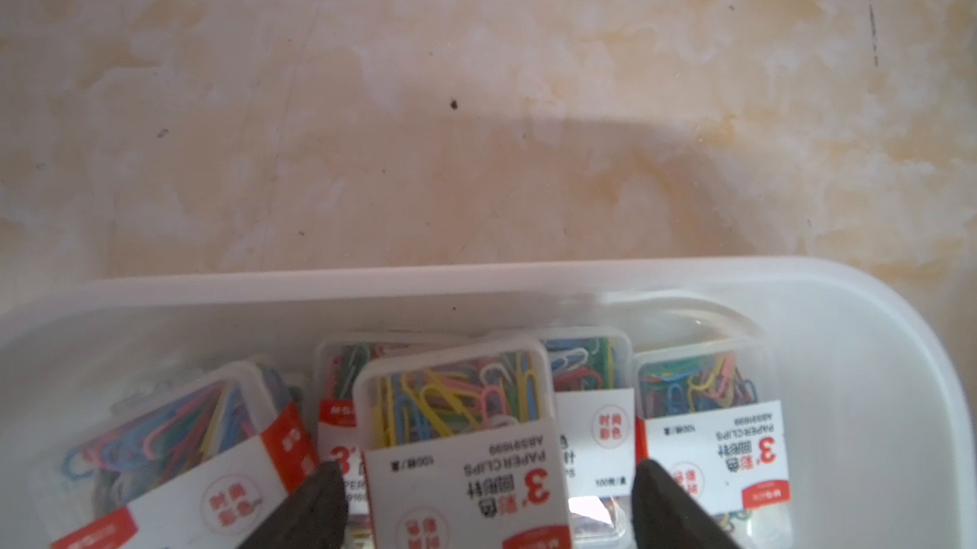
Operator: Does the distance from the fingertips to the storage box located at (831, 301), in a straight line, come to more than 8.5 inches?
Robot: nope
Operator: To get to the paper clips located at (460, 428), must the storage box located at (831, 301) move right or left in the picture?
Robot: left
Operator: As seen in the frame, should the storage box located at (831, 301) be carried up or down to reach the paper clips located at (460, 428)?
Robot: down
